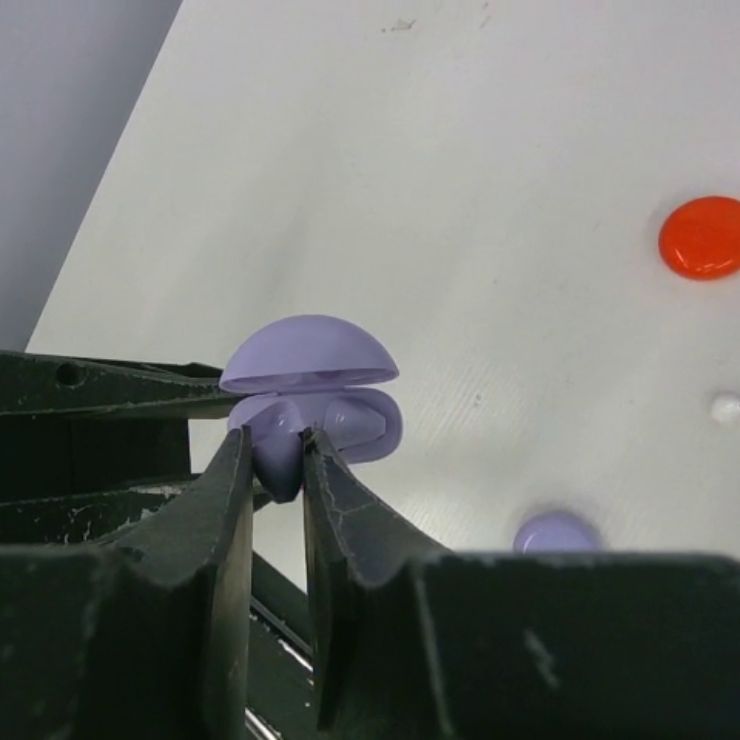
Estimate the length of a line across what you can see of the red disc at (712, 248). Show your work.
True span ≈ 4.8 cm
Edges: (696, 199), (722, 276)
Span in the image = sqrt((722 - 696)^2 + (276 - 199)^2) = 81 px
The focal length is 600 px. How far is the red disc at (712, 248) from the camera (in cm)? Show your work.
Depth = focal length * true span / span in the image = 600 * 4.8 / 81 = 35.6 cm
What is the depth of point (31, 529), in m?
0.171
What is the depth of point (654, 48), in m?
0.386
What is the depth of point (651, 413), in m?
0.358
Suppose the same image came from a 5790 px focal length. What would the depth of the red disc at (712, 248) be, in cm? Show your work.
Depth = focal length * true span / span in the image = 5790 * 4.8 / 81 = 343.1 cm
